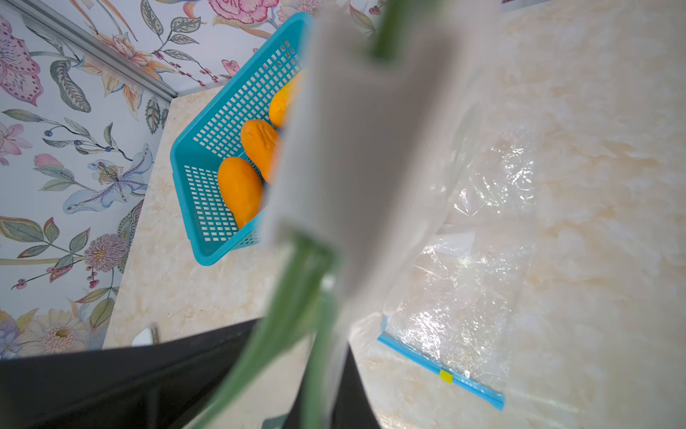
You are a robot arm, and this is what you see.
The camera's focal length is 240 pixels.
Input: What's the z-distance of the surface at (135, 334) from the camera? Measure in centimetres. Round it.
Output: 54
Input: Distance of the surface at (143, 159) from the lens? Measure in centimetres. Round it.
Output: 69
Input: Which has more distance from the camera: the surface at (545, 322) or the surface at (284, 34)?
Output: surface at (284, 34)
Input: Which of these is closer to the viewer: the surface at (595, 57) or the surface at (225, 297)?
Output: surface at (595, 57)
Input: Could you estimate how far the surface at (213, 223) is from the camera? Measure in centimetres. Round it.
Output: 42
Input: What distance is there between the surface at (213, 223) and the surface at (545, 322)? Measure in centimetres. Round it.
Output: 48
